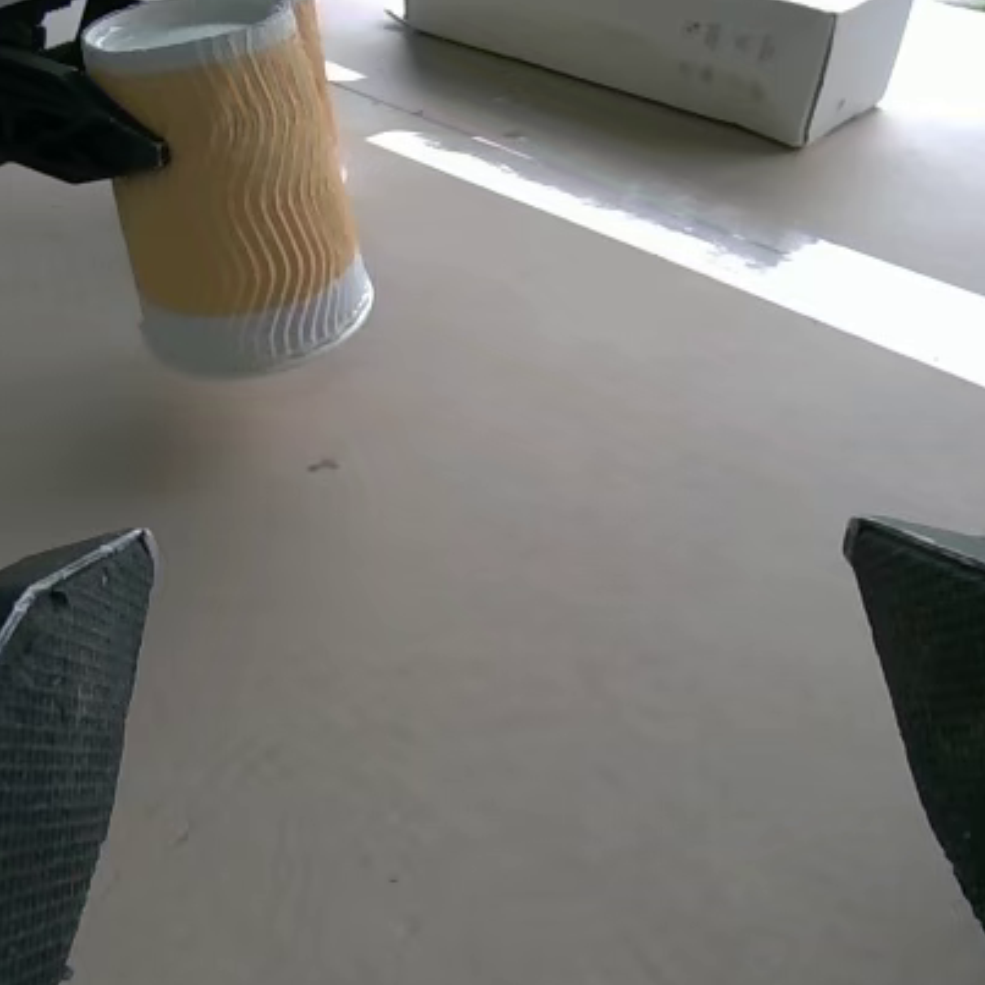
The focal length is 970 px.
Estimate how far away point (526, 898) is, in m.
0.182
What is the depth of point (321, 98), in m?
0.279
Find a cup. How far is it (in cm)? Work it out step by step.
Location: (240, 235)
Opposite edges: (118, 205), (338, 159)
Size in pixels = √((338 - 118)² + (205 - 159)²) = 225 px
Actual size ≈ 6.5 cm
Distance = focal length · actual size / size in pixels = 970 · 6.5 / 225 = 28.0 cm
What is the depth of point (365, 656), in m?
0.227
